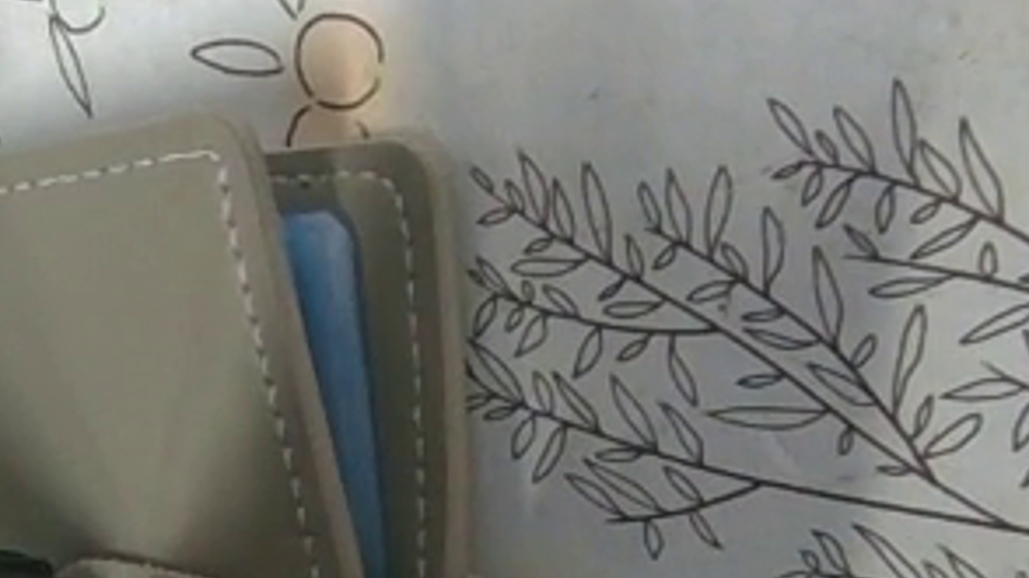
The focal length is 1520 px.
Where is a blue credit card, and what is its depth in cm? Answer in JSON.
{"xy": [323, 246], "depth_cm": 13.9}
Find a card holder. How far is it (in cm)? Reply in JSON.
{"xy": [64, 411], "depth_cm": 14.9}
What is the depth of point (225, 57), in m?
0.150
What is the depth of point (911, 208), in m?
0.123
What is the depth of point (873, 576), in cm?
13.2
